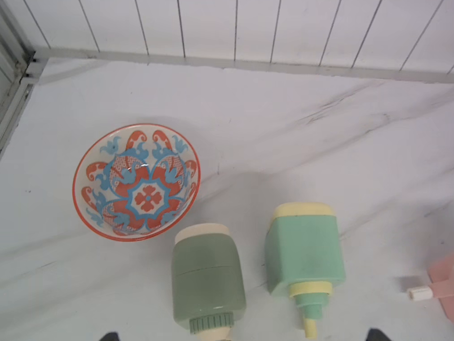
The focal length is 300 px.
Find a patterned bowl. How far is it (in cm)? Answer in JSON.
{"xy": [135, 184], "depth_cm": 33.4}
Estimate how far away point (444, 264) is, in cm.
28.7
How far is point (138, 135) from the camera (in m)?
0.32
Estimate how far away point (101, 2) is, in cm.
39.2
